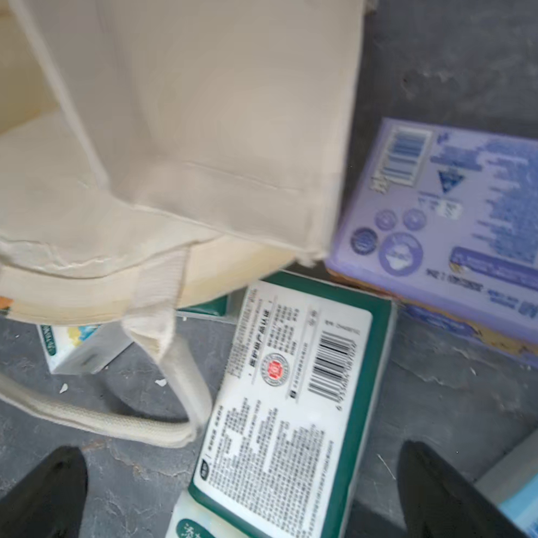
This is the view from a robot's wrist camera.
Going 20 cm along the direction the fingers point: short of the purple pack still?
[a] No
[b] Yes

a

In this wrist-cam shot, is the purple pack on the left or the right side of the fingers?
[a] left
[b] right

b

